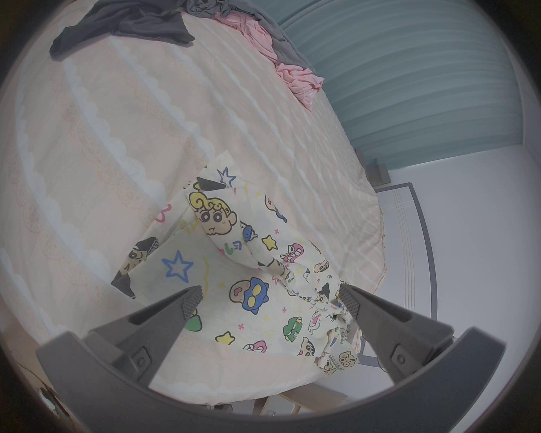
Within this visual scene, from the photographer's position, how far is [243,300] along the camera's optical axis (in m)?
0.145

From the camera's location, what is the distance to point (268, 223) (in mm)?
196

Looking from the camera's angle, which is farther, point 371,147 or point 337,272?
point 371,147

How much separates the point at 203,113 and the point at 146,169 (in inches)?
4.07

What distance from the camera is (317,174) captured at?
368 millimetres

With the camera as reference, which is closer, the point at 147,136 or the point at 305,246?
the point at 147,136

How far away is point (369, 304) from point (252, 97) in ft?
1.069

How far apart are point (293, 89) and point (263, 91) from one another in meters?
0.180

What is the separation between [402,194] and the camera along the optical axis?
1054 mm

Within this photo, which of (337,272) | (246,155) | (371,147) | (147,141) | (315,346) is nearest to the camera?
(147,141)

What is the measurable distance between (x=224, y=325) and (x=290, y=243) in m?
0.135

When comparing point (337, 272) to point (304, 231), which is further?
point (337, 272)

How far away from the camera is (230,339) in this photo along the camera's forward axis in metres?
0.128

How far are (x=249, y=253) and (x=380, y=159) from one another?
185.0cm

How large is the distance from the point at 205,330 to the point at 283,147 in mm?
303

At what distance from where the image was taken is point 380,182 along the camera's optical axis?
124.3 centimetres

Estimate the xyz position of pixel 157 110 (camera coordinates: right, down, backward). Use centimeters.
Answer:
(-12.1, -11.4, -11.1)

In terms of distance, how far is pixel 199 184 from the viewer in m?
0.138

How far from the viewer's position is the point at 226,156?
6.52 inches

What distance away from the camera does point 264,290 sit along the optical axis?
167mm

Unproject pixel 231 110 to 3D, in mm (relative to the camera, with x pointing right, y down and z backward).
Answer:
(-58, -160, -186)

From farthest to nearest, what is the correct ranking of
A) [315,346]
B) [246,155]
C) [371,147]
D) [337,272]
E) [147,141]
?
[371,147] → [337,272] → [315,346] → [246,155] → [147,141]

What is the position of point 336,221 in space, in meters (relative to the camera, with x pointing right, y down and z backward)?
(0.198, 0.016, -0.413)
